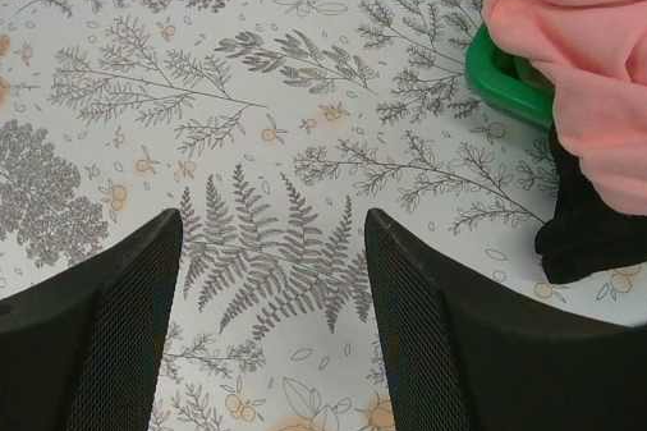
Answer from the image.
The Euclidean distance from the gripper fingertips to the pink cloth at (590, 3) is 15.2 cm.
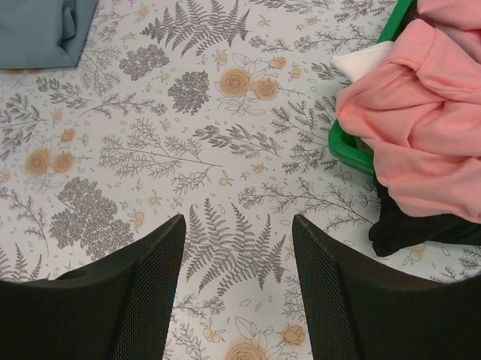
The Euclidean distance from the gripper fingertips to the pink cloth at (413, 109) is 15.8 cm.
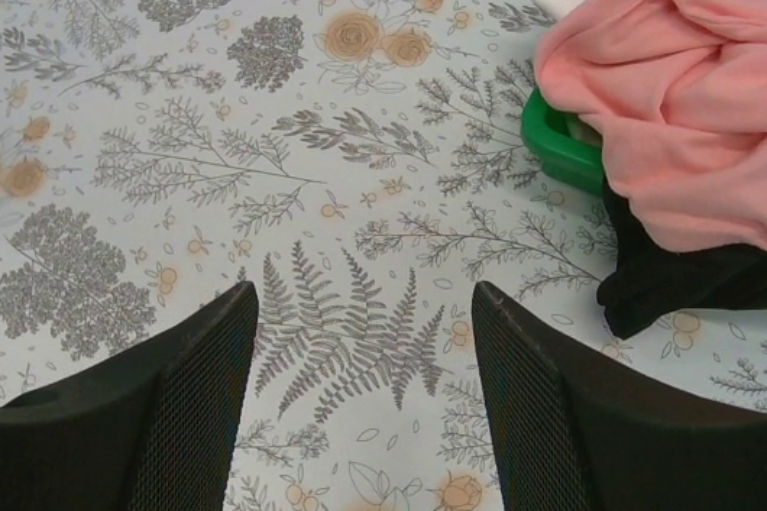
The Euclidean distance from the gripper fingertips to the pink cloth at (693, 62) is 17.6 cm.
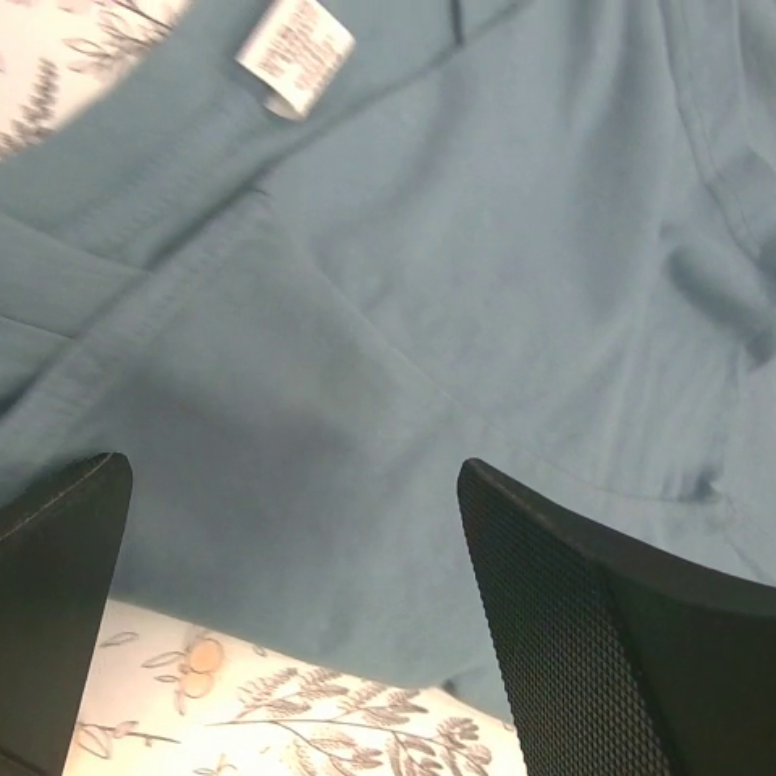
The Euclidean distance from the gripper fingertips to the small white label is 10.3 cm.
